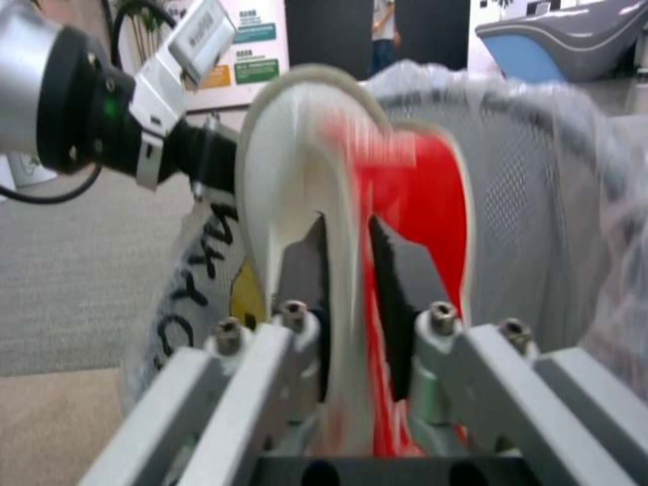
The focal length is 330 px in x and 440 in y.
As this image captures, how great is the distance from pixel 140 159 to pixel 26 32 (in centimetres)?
7.5

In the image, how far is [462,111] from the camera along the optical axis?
0.208 metres

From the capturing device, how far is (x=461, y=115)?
0.683 ft

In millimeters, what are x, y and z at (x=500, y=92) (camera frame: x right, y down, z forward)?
(107, -70, 198)

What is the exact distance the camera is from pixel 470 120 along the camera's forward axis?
207 mm

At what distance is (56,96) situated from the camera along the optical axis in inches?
7.61

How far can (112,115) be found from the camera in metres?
0.213

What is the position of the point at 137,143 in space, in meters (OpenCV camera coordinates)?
(-0.127, -0.052, 0.220)

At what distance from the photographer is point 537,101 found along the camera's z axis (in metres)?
0.193

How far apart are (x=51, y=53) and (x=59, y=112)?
0.025 metres

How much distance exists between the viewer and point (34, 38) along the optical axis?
0.187 meters

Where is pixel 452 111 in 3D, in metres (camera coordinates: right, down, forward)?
(0.082, -0.065, 0.210)

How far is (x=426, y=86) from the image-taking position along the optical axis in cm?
21.5

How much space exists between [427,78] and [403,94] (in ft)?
0.057

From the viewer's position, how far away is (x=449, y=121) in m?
0.212

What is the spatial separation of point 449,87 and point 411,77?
1.05 inches
